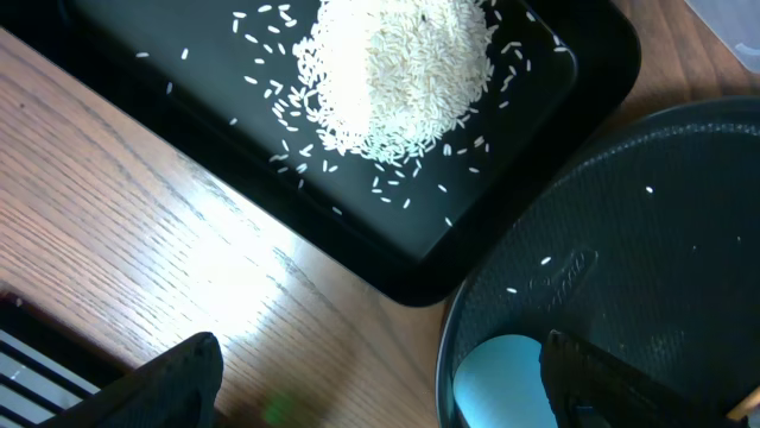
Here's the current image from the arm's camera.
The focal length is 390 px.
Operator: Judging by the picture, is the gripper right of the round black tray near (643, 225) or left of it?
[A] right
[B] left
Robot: B
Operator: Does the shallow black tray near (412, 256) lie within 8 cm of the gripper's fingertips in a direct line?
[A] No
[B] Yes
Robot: A
